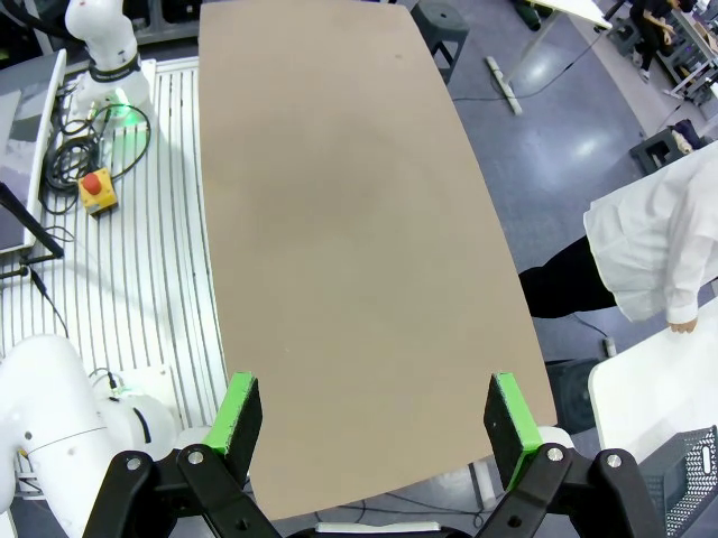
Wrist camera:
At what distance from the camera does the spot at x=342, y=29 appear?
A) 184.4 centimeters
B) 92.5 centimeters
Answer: B
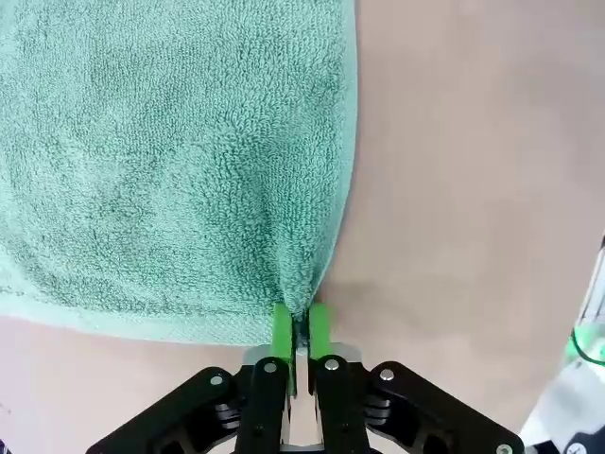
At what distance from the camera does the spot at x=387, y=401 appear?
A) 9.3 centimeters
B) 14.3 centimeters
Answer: A
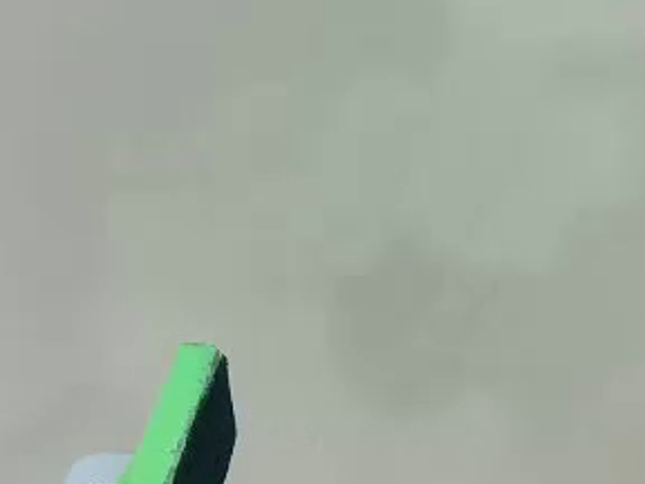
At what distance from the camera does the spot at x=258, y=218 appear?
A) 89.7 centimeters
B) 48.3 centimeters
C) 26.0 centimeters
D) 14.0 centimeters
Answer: C
